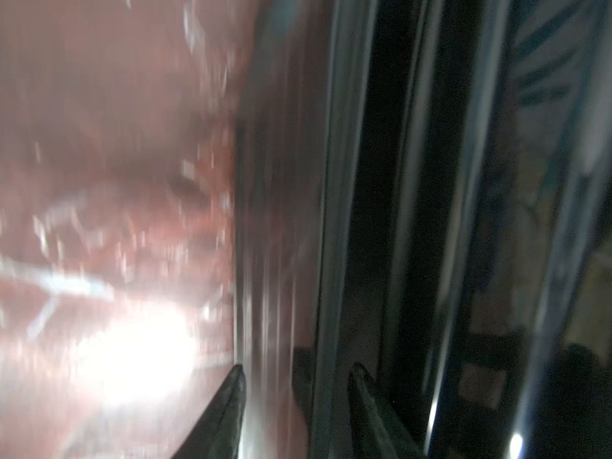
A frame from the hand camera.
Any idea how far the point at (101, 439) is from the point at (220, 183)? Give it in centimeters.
15.9 centimeters.
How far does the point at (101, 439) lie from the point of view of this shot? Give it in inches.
5.8 inches.
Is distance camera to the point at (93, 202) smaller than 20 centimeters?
Yes.
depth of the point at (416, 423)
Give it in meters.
0.078 meters.
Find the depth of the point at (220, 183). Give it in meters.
0.159 meters.
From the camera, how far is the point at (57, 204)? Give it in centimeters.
11.9 centimeters.
